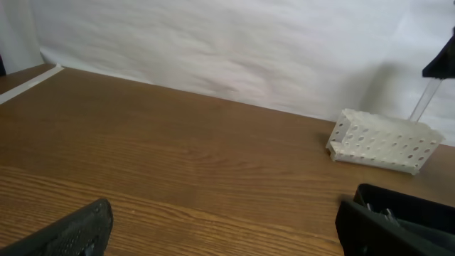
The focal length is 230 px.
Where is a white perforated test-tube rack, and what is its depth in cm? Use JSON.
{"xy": [378, 141], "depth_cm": 43.9}
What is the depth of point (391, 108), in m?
0.59
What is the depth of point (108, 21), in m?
0.58
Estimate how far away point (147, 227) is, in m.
0.27
